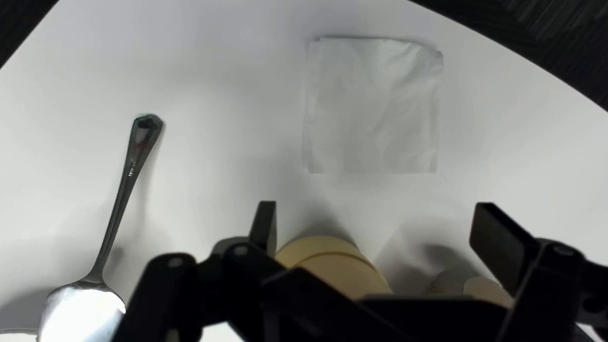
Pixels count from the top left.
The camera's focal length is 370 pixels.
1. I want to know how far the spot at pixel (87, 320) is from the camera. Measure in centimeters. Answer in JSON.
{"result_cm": 22.7}
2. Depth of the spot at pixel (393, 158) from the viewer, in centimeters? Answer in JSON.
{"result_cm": 30.6}
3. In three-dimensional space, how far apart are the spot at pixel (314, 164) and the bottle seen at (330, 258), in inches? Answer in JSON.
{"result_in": 3.2}
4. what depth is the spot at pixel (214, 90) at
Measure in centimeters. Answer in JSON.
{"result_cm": 28.1}
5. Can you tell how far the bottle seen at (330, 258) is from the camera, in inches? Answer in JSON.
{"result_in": 9.9}
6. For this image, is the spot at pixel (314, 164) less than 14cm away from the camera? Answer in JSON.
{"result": false}
